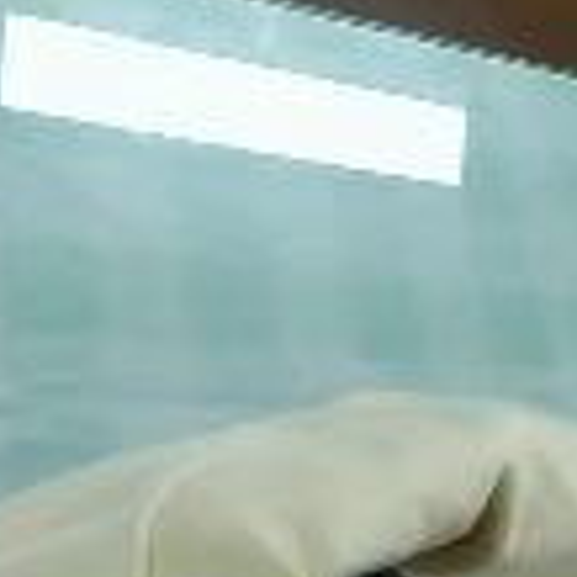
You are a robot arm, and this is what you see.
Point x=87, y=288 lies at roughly 47.5 centimeters from the camera.
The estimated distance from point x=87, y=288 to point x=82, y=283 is 0.3 centimeters.
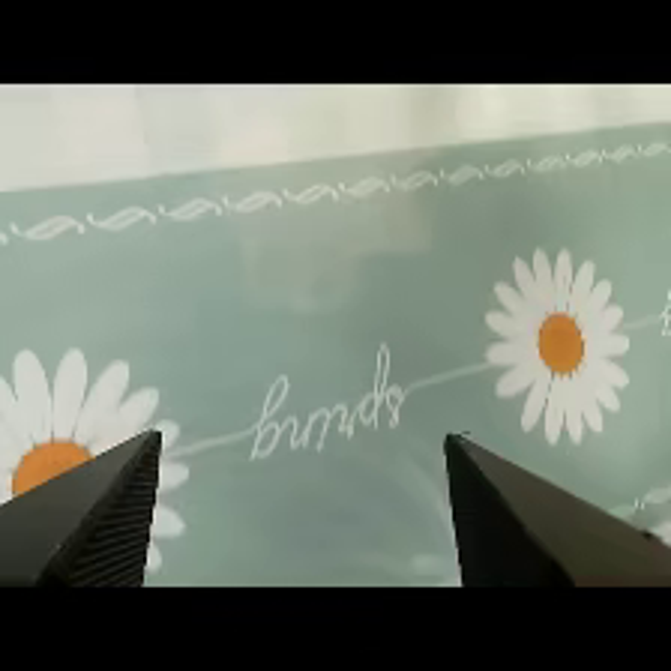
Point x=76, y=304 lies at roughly 33.5 centimeters from the camera.
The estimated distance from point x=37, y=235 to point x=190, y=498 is 14.3 centimeters.
